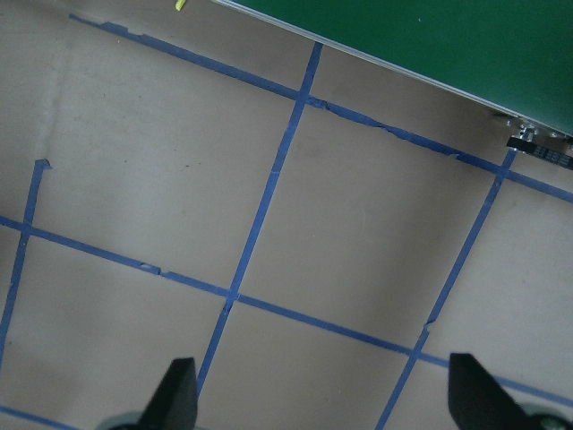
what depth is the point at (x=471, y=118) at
446 millimetres
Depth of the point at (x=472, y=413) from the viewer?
125 millimetres
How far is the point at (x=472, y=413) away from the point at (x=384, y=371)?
425 millimetres
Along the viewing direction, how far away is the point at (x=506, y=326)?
509 millimetres
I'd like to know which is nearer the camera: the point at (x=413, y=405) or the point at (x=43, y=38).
the point at (x=43, y=38)
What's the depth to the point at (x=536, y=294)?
499 millimetres
